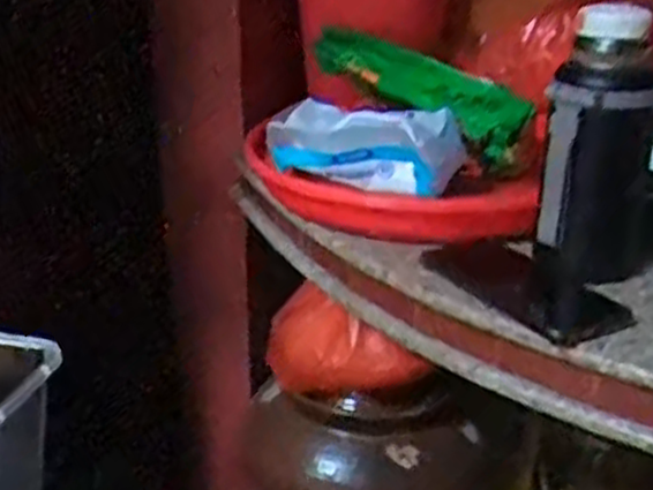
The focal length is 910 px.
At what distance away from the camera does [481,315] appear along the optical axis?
0.67 m

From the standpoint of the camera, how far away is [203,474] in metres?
1.25

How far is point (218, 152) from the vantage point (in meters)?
1.05

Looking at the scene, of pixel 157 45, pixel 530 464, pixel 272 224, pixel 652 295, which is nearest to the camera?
pixel 652 295

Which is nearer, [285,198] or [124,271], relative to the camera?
[285,198]

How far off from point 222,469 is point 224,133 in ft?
1.57

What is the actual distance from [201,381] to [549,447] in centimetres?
46.0

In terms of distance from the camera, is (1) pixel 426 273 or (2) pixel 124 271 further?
(2) pixel 124 271

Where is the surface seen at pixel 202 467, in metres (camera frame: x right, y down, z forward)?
(-0.173, 0.310, 1.252)

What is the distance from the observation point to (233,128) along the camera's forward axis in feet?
3.38

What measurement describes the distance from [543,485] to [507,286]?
506mm

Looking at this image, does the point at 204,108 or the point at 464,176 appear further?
the point at 204,108

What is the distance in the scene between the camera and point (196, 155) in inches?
42.26

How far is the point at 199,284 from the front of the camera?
1.16 meters

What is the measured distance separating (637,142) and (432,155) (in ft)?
0.51

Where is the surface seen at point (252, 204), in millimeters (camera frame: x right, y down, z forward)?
(-81, -44, 981)

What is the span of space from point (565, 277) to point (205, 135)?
500mm

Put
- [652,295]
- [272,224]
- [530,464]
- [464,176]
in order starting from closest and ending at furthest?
[652,295]
[464,176]
[272,224]
[530,464]

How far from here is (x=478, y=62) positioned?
1.01 m

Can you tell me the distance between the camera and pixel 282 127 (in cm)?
77.3

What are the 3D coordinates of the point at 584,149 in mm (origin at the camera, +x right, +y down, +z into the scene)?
(183, -68, 647)

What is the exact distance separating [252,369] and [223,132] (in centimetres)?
31.2

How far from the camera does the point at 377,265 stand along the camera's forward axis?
0.75 m
